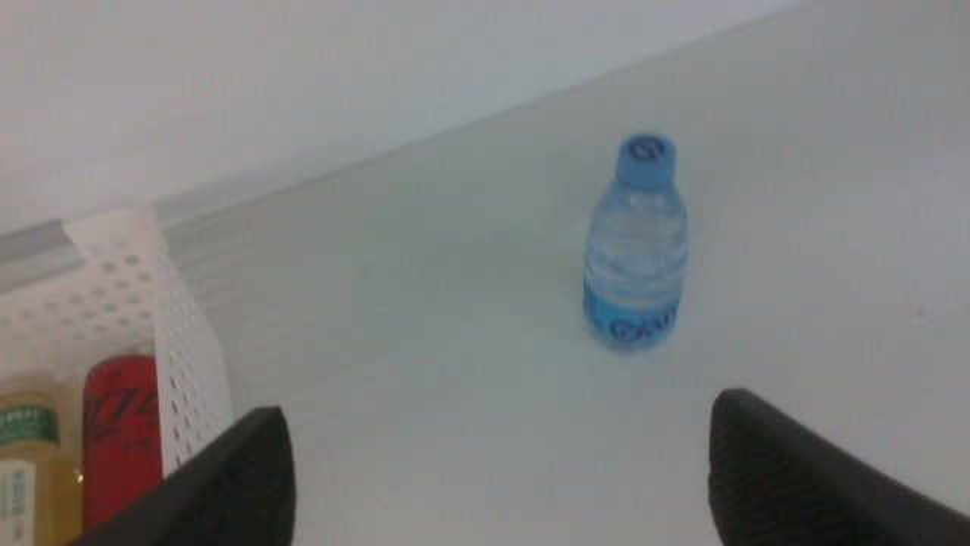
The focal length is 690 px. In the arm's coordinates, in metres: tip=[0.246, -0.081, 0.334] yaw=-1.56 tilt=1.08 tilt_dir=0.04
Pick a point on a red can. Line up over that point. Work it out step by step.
Red can: at (123, 446)
Where the gripper would land: below the image
Offset right in the image ≈ -0.238 m
Offset up in the image ≈ 0.139 m
Image right, in the arm's axes = (cos(yaw), sin(yaw)) = (cos(-1.56), sin(-1.56)) = (0.011, -1.000)
Image up, in the arm's axes = (-sin(yaw), cos(yaw)) = (1.000, 0.011)
Move = offset right · image right + offset up · image up = -0.238 · (0.011, -1.000) + 0.139 · (1.000, 0.011) = (0.136, 0.240) m
Goal = tip + move = (0.246, -0.081) + (0.136, 0.240) = (0.382, 0.159) m
Distance to move = √(0.136² + 0.240²) = 0.276 m
Already lined up (within 0.02 m)? 0.276 ≥ 0.02, so no
